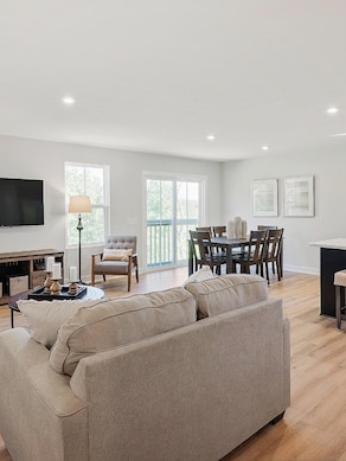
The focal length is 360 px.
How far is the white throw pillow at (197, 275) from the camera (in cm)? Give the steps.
Endpoints: (182, 284), (216, 275)
True span: about 21.2 cm
Span in the image = sqrt((216 - 182)^2 + (284 - 275)^2) = 35 px
Depth = focal length * true span / span in the image = 360 * 21.2 / 35 = 218.1 cm
